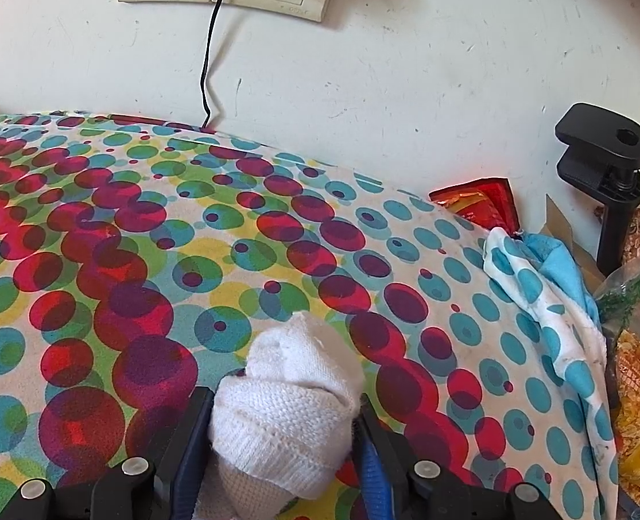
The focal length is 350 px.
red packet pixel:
column 480, row 201
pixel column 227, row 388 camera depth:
9cm
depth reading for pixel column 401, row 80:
24cm
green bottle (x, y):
no green bottle in this image
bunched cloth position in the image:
column 544, row 289
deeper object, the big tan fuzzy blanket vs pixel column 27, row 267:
not in the image
